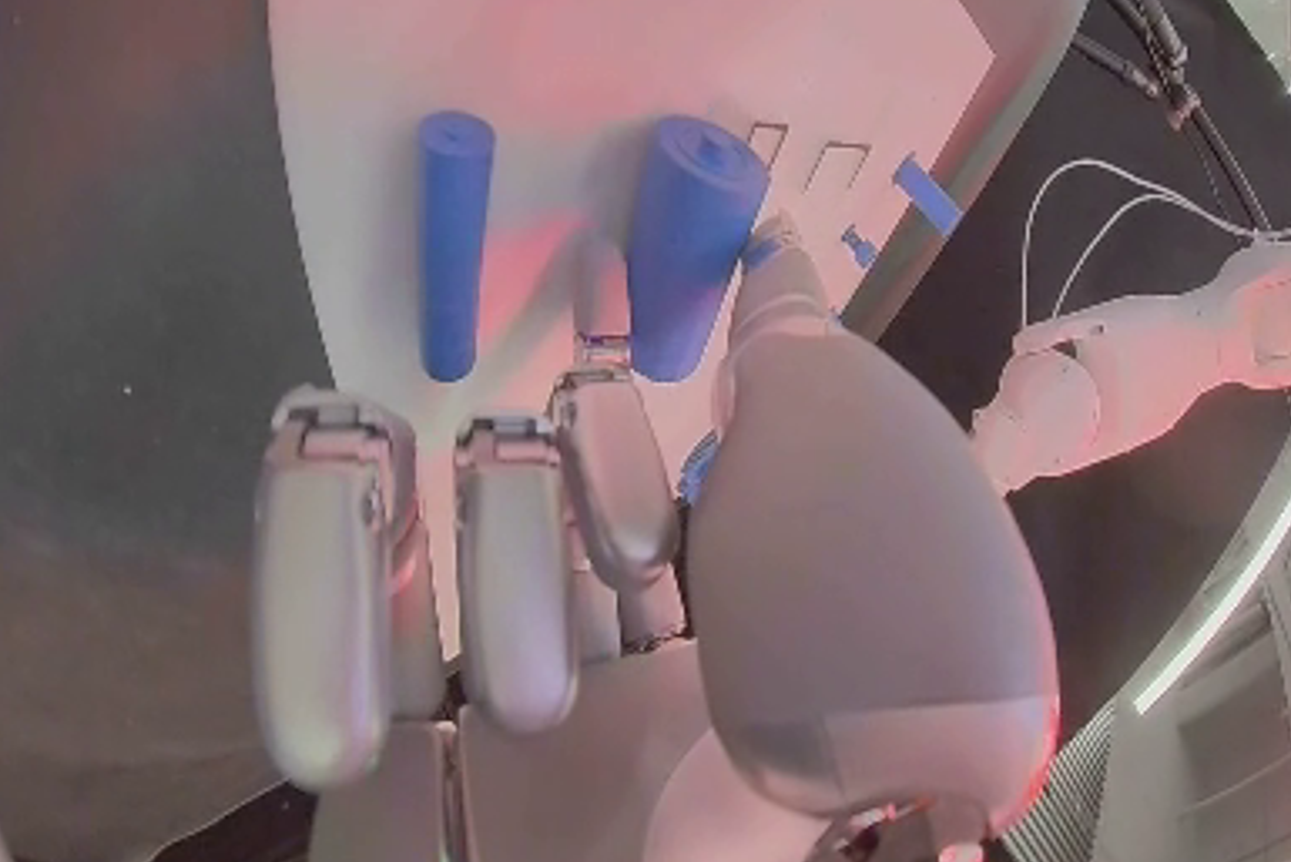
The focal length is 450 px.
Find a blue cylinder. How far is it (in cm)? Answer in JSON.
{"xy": [457, 149], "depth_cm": 6.8}
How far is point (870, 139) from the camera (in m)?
0.20
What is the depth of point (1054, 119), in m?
0.51
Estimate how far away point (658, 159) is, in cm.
10.2
